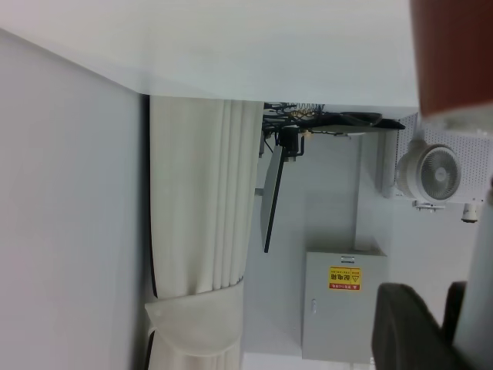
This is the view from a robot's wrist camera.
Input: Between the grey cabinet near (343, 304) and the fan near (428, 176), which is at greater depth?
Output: The grey cabinet is deeper.
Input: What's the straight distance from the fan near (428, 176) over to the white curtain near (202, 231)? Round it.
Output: 8 feet or so.
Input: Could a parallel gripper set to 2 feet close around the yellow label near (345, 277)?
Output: yes
